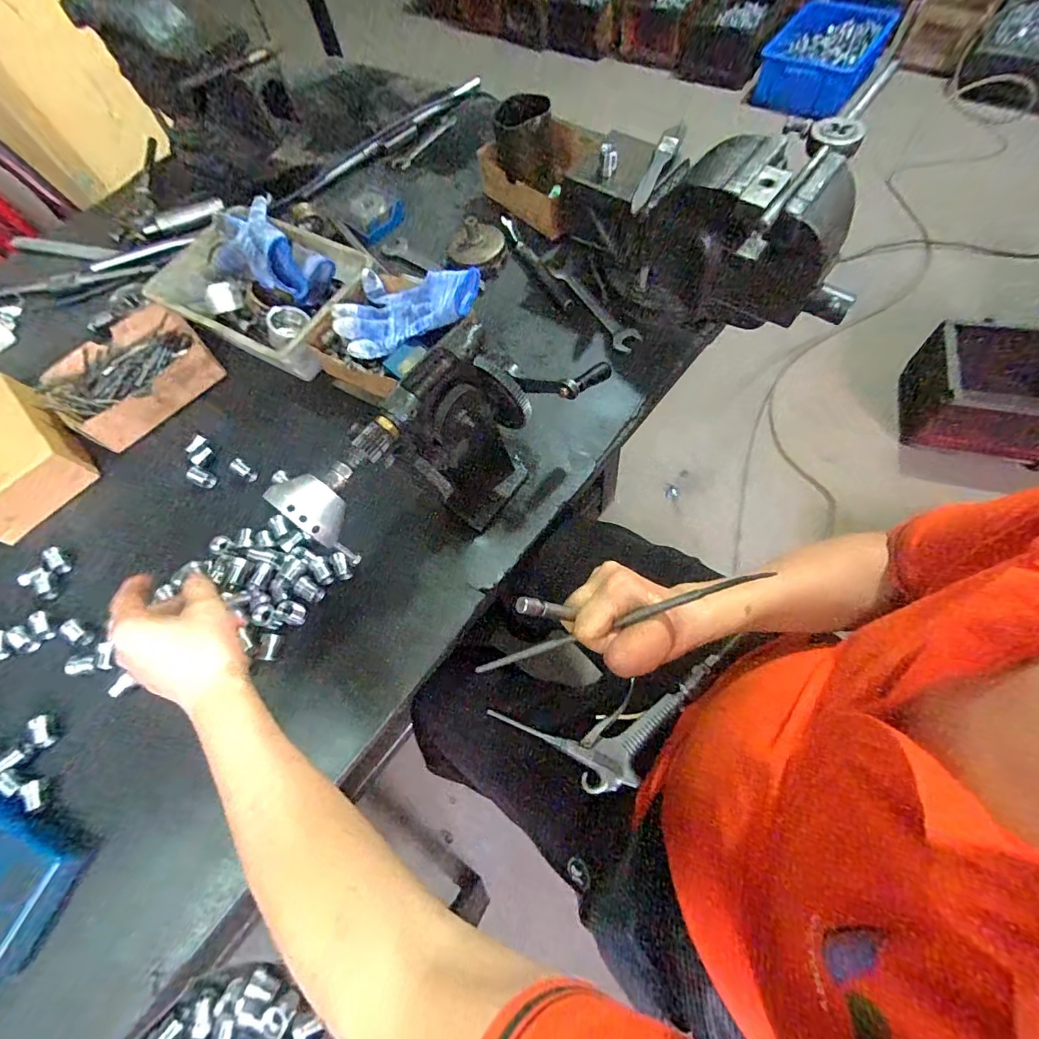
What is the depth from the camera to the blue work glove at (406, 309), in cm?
54.4
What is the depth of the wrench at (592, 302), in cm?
59.3
